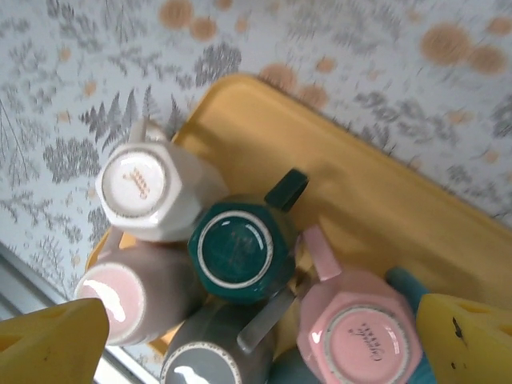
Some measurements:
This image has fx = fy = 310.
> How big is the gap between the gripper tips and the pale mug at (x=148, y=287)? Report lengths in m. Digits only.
0.140
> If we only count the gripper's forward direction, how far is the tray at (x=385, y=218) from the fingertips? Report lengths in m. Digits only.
0.181
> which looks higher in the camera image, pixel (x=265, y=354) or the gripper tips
The gripper tips.
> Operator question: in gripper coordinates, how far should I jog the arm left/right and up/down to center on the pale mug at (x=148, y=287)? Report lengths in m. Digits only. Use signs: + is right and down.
(-0.074, 0.074)
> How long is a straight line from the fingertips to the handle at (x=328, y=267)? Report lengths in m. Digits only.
0.129
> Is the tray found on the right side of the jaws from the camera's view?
Yes.
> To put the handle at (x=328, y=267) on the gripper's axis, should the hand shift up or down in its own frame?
down
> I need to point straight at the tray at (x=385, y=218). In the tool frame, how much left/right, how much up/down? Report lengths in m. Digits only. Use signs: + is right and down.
(0.118, 0.072)
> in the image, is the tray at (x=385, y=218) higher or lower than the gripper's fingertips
Higher.
